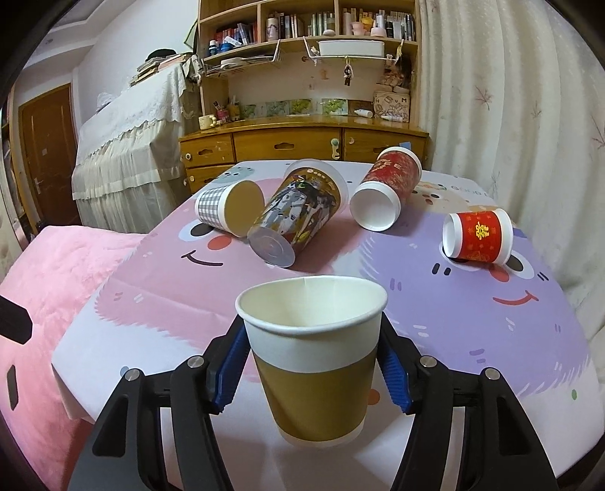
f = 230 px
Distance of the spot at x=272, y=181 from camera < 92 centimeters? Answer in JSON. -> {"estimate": true}
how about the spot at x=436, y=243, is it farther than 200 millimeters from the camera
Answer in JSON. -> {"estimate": true}
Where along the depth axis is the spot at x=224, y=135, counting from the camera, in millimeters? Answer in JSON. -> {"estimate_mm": 1091}
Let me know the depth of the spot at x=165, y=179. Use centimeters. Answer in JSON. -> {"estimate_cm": 124.9}
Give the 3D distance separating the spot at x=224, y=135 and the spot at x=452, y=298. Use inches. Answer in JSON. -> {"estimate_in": 51.5}
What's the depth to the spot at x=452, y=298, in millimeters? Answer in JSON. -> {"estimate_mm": 249}
